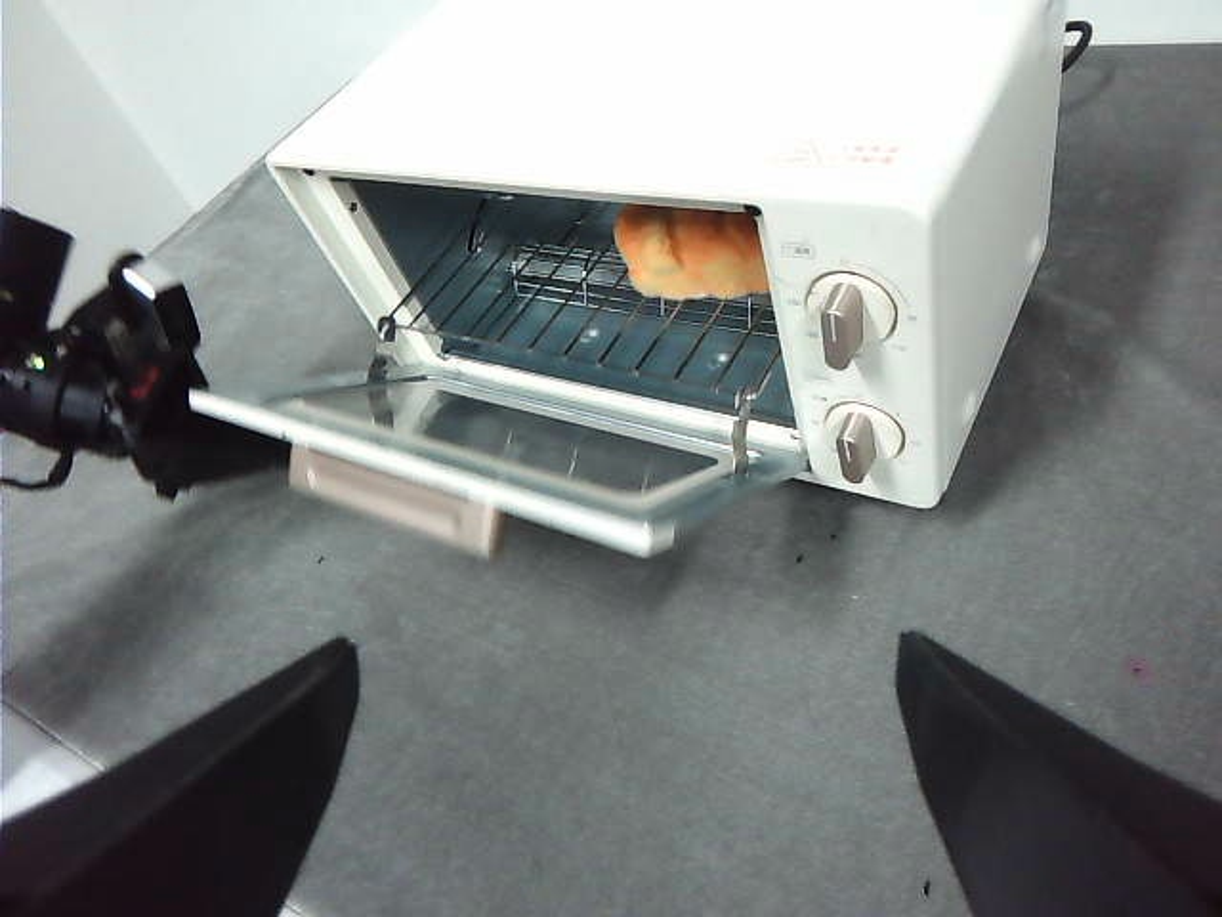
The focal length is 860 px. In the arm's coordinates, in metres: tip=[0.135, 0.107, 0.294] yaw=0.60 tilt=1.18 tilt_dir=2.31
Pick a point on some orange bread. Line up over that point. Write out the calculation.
Orange bread: pixel (692, 255)
Where the gripper would land: below the picture
Gap right in the picture ≈ -0.007 m
Gap up in the picture ≈ 0.284 m
Picture right, in the arm's axes = (cos(yaw), sin(yaw)) = (cos(0.60), sin(0.60)) = (0.825, 0.565)
Picture up, in the arm's axes = (-sin(yaw), cos(yaw)) = (-0.565, 0.825)
Move = gap right · picture right + gap up · picture up = -0.007 · (0.825, 0.565) + 0.284 · (-0.565, 0.825) = (-0.166, 0.230) m
Goal = tip + move = (0.135, 0.107) + (-0.166, 0.230) = (-0.031, 0.337) m
Length of the move = √((-0.166)² + 0.230²) = 0.284 m
Lined up before the move (within 0.02 m)? 0.284 ≥ 0.02, so no
